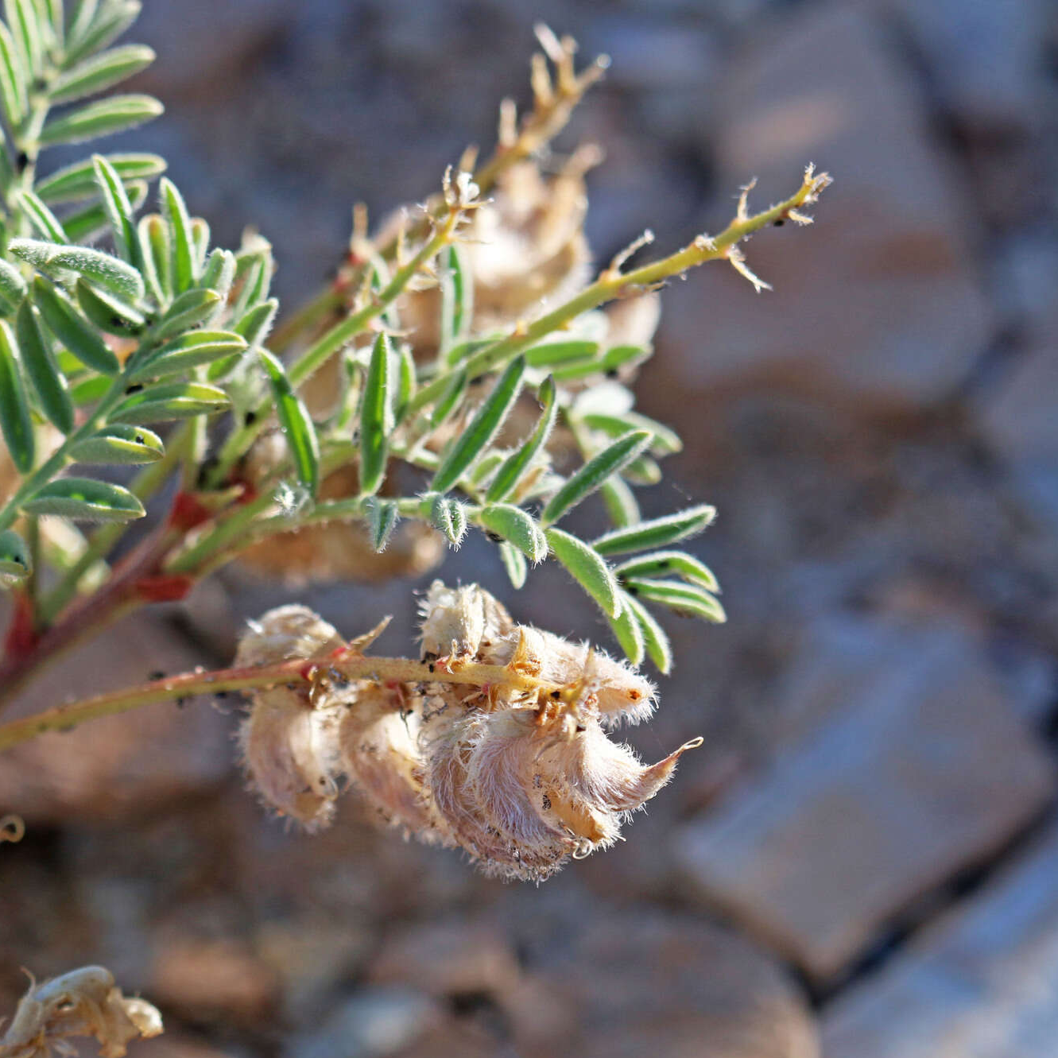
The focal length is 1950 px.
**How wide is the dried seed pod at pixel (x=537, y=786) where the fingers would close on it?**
0.4 in

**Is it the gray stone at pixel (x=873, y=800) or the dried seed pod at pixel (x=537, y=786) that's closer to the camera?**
the dried seed pod

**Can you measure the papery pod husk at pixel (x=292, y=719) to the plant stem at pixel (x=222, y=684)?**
0.2 in

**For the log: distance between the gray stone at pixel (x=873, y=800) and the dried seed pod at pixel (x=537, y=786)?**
6.1 in

